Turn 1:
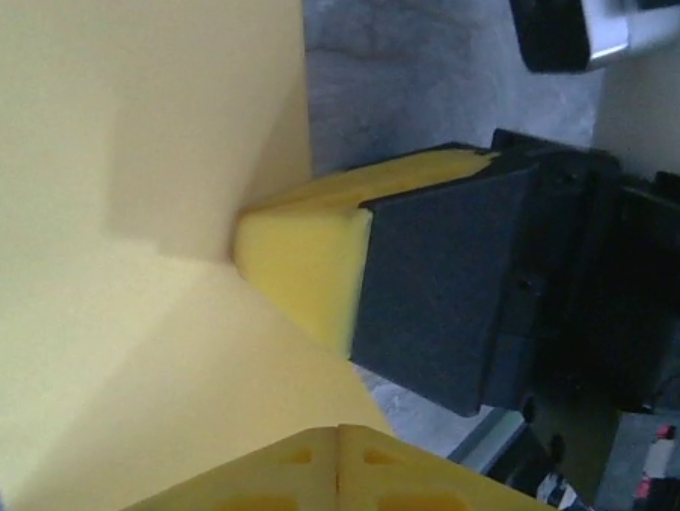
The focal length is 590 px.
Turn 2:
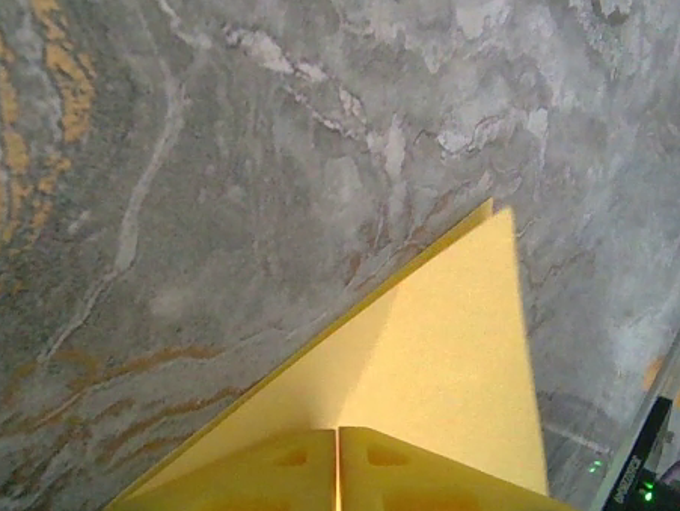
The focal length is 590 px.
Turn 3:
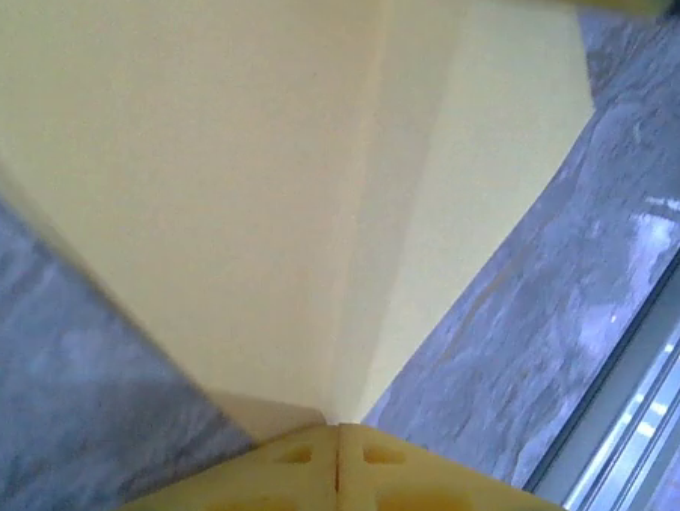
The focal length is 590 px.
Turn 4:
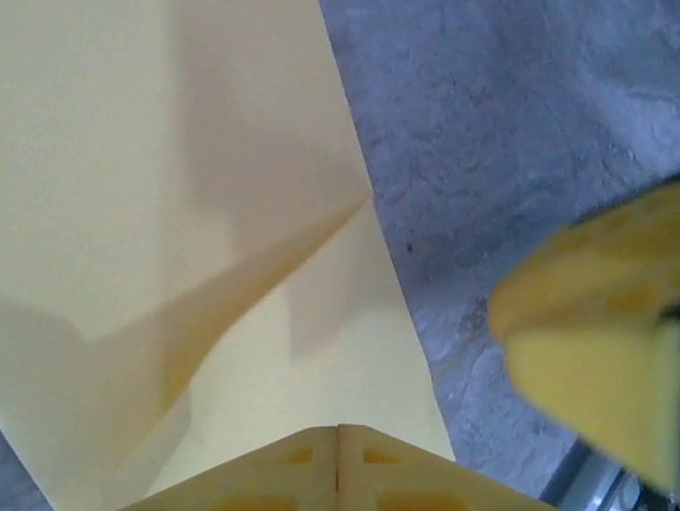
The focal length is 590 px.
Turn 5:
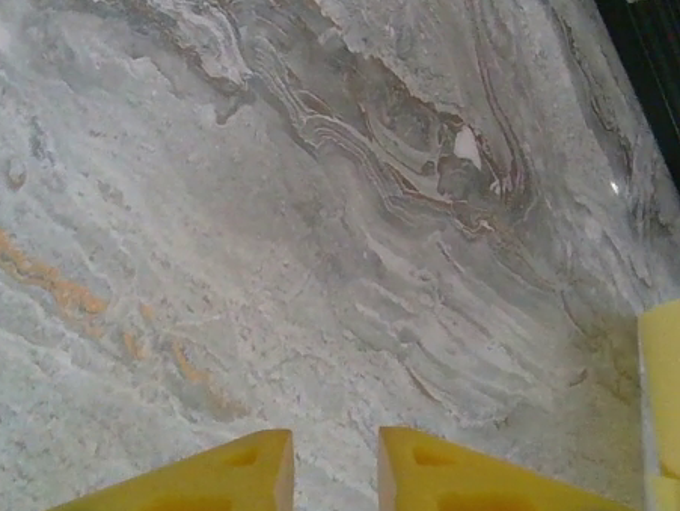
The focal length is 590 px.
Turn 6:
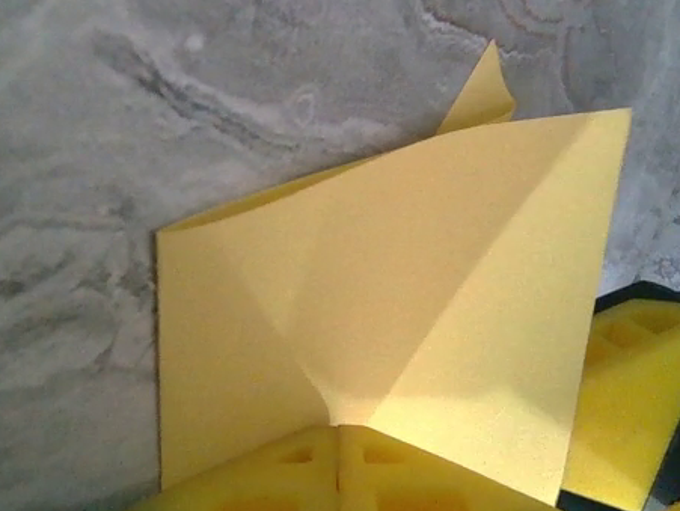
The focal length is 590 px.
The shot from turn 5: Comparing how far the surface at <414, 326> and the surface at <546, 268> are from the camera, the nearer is the surface at <414, 326>.
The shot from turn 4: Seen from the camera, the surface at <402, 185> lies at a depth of 0.160m.
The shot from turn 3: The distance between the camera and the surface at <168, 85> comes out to 0.061m.
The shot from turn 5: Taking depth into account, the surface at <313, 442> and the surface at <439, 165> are 0.130m apart.
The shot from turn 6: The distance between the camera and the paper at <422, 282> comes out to 0.093m.
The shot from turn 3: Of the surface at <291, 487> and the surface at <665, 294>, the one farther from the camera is the surface at <665, 294>.
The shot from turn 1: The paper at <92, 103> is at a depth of 0.114m.
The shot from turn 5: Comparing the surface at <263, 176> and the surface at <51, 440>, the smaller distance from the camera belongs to the surface at <51, 440>.
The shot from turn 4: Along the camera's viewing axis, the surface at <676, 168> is 0.299m out.
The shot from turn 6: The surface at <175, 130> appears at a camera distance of 0.050m.
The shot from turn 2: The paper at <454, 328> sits 0.130m from the camera.
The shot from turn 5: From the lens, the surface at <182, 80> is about 0.173m away.
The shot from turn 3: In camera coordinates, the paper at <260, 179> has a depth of 0.072m.
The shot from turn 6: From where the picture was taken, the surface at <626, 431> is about 0.147m away.
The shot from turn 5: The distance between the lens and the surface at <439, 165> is 0.259m.
